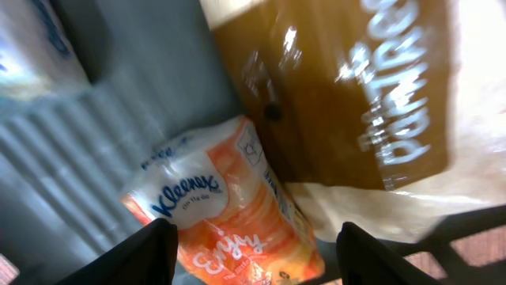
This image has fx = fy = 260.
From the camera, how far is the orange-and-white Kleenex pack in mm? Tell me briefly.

Roughly 85 mm.

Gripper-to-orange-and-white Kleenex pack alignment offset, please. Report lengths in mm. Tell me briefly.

15 mm left and 22 mm up, roughly.

